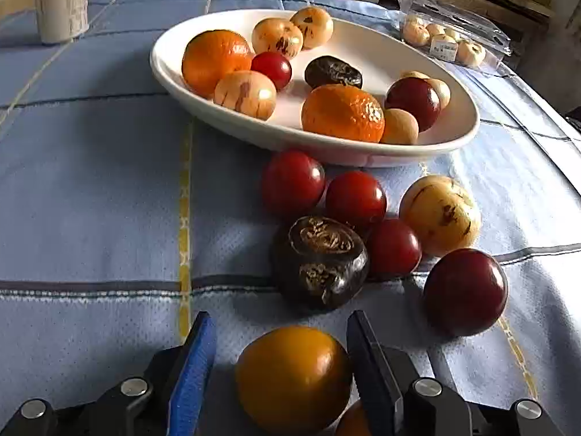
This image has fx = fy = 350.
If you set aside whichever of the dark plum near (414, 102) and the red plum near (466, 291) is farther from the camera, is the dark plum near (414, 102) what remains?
no

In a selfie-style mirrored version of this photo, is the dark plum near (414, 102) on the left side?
yes

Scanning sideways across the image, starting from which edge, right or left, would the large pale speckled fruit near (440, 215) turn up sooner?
right

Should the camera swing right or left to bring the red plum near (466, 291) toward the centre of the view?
right

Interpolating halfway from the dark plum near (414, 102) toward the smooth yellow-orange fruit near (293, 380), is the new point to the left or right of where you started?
left

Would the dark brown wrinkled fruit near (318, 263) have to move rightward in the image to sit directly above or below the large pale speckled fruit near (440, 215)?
yes

